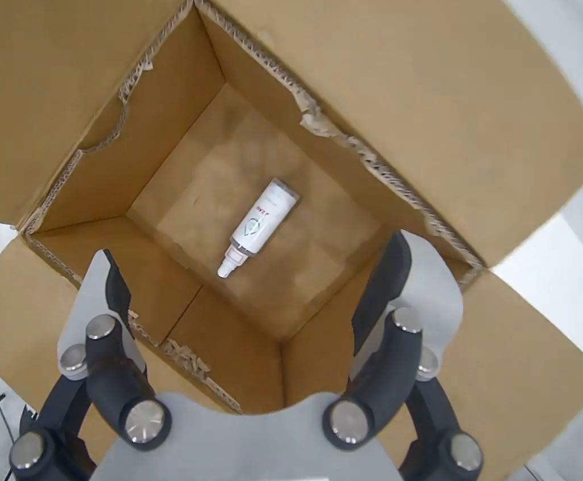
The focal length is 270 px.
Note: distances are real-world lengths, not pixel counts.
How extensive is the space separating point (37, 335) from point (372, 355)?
265mm

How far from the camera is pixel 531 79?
0.18m

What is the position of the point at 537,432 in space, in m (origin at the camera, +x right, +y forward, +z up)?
(0.179, 0.208, -0.139)

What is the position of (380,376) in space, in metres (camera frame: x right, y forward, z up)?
(0.022, 0.073, -0.034)

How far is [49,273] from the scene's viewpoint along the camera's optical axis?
0.657 feet

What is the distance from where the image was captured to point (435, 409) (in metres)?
0.08

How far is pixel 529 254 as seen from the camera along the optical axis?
0.40 m

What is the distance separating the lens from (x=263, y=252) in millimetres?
367

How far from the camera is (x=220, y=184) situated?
34.6cm

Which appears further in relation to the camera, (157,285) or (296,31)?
(157,285)

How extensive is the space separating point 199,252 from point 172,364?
0.16 meters

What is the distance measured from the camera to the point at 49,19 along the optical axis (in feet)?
0.42

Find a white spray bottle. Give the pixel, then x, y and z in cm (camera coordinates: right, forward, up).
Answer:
(258, 225), at (-4.0, 32.3, 1.5)

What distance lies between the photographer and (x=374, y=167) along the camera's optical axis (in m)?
0.21

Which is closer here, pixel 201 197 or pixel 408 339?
pixel 408 339

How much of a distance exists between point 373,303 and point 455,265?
18.1cm

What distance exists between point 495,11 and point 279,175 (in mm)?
245

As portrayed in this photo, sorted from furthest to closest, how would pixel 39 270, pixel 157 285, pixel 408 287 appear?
1. pixel 157 285
2. pixel 39 270
3. pixel 408 287
